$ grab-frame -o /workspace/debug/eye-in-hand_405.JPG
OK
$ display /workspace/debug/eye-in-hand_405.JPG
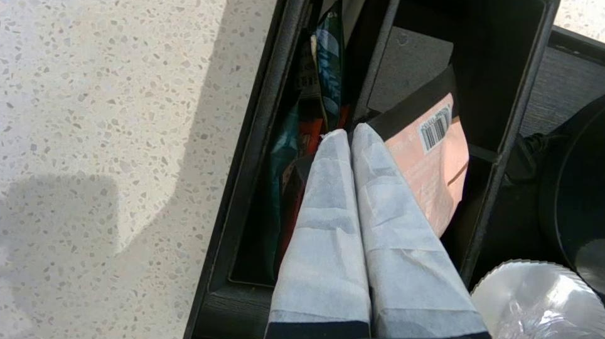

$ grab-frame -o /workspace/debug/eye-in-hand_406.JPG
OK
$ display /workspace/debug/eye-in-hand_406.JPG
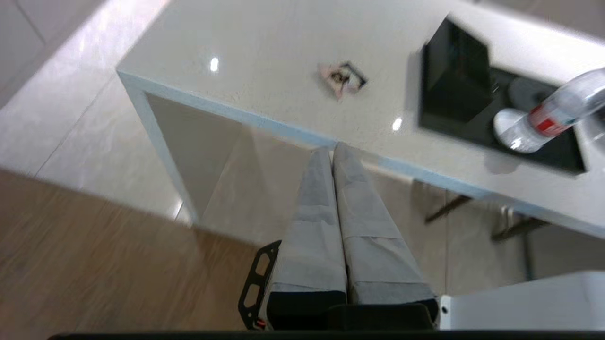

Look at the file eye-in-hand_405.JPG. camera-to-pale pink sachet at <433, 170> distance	168 mm
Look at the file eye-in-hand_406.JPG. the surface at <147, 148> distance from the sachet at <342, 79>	1169 mm
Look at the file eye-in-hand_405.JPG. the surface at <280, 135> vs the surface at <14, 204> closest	the surface at <280, 135>
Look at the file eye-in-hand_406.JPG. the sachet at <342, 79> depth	592 mm
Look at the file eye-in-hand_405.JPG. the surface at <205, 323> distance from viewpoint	250 mm
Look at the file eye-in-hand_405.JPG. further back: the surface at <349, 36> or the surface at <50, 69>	the surface at <50, 69>
